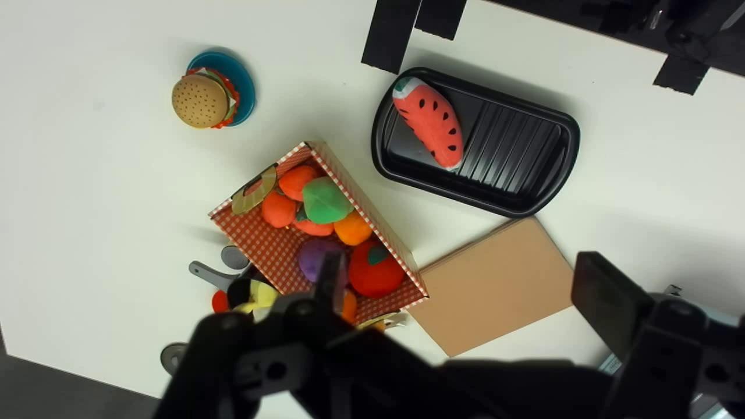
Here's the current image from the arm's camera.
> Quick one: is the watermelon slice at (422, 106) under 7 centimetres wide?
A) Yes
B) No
A)
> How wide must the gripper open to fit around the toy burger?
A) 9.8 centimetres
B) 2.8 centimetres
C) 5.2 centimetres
A)
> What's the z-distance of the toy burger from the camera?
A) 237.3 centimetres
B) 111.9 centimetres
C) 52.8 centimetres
C)
